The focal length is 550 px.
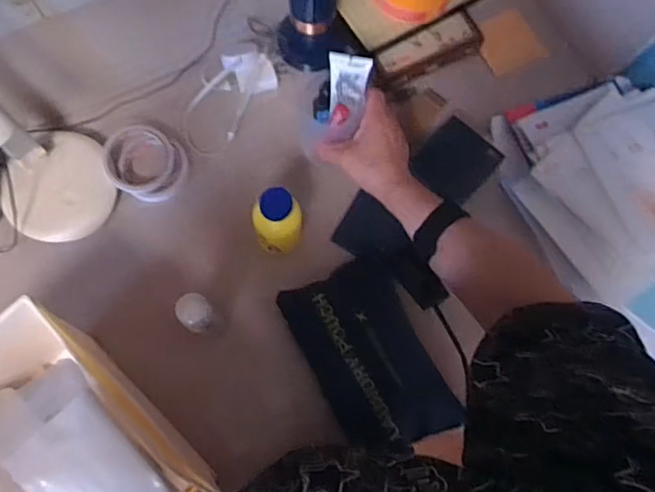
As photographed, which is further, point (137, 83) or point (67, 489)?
point (137, 83)

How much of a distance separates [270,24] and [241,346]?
44.3 cm

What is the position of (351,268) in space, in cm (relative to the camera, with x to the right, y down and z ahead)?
(2.7, 2.6, 64.0)

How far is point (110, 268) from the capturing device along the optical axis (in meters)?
0.714

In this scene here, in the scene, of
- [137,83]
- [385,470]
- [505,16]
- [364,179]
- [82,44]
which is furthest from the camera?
[505,16]

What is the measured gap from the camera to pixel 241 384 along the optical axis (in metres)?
0.675

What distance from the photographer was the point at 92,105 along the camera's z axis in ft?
2.439

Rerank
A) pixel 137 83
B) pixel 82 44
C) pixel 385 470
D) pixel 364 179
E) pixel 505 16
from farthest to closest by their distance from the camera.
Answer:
pixel 505 16 > pixel 137 83 > pixel 82 44 > pixel 364 179 > pixel 385 470

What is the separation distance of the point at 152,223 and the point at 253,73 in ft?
0.805

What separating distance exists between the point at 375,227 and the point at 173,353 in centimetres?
30.9

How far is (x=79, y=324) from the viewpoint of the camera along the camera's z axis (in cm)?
70.0

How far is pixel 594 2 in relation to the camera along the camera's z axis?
2.493 feet

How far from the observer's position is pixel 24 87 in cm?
66.7

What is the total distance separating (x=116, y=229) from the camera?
2.342 ft

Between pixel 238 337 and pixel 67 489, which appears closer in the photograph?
pixel 67 489

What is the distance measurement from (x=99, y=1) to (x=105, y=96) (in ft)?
0.476

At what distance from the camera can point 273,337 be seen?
671 millimetres

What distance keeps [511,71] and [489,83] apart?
5.5 cm

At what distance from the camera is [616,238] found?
0.678 m

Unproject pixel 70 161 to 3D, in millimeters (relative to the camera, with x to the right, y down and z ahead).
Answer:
(-335, -109, 698)

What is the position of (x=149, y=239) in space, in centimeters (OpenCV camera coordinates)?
(-23.7, -0.8, 72.2)

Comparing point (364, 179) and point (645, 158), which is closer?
point (364, 179)

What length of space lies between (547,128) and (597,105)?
2.76 inches
